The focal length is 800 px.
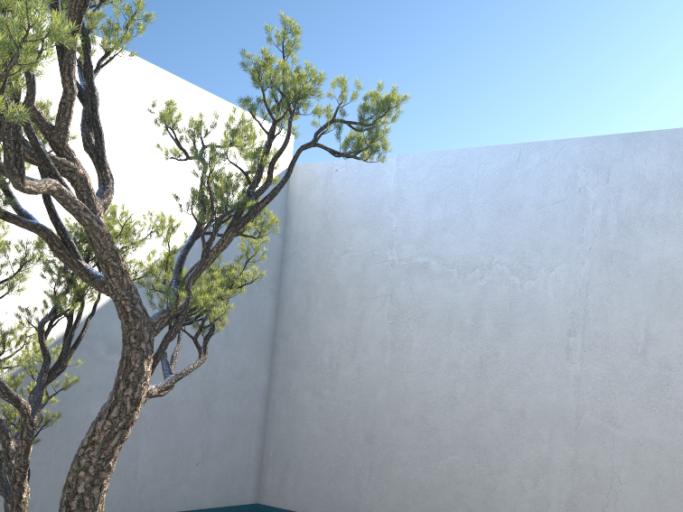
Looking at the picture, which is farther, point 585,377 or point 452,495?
point 452,495

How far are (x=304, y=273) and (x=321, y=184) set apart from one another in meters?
0.71

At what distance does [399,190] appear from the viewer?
5997 mm

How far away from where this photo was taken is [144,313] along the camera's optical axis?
3158mm

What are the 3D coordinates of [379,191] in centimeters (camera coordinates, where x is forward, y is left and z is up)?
(610, -29, 48)

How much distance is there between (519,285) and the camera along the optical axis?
530 cm

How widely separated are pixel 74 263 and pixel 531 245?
3.10m

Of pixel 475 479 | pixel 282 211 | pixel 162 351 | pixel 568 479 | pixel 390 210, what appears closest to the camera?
pixel 162 351

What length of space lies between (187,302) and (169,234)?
742mm

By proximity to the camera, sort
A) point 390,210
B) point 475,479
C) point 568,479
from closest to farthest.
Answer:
point 568,479 < point 475,479 < point 390,210

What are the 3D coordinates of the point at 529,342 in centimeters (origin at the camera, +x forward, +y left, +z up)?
(518, -124, -56)

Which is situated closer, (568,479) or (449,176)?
(568,479)

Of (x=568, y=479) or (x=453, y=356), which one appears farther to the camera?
(x=453, y=356)

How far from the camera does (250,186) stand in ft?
11.3

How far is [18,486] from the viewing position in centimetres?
321

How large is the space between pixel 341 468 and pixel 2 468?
2.77 meters

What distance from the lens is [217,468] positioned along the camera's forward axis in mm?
5883

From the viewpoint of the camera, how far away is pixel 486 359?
17.5 ft

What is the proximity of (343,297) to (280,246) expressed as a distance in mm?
768

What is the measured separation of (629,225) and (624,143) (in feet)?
1.74

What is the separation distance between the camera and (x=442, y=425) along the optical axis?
5.42 meters

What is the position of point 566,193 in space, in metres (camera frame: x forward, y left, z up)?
(5.24, -1.46, 0.40)

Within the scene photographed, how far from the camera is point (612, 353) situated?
485 centimetres
